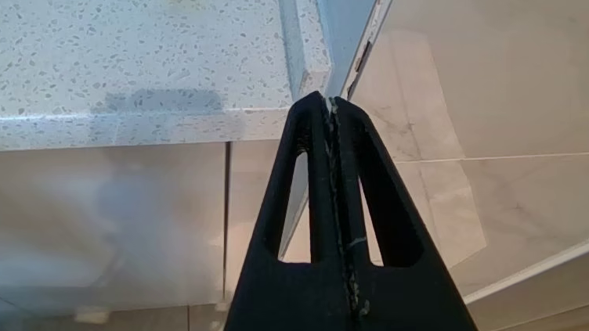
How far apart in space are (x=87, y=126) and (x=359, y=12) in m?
0.169

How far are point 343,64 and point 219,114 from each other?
8.7 centimetres

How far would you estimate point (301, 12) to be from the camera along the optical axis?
11.18 inches

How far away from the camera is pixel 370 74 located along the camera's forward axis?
0.761 ft

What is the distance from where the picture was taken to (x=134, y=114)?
28.7 cm

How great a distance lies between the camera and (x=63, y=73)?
0.292 metres

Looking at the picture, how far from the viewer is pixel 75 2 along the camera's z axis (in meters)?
0.314

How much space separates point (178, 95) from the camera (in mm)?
295

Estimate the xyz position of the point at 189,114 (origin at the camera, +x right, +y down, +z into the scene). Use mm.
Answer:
(-60, -29, 292)

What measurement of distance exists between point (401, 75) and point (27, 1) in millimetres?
241

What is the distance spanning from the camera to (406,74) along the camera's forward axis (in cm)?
23.3

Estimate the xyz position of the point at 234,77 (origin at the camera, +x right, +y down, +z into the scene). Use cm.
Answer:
(-3.6, -5.3, 30.5)

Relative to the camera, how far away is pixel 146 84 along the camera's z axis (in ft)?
0.969

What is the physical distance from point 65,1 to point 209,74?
0.108 meters

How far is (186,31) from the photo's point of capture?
1.031ft

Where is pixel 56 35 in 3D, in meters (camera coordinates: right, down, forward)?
(-0.145, -0.079, 0.302)
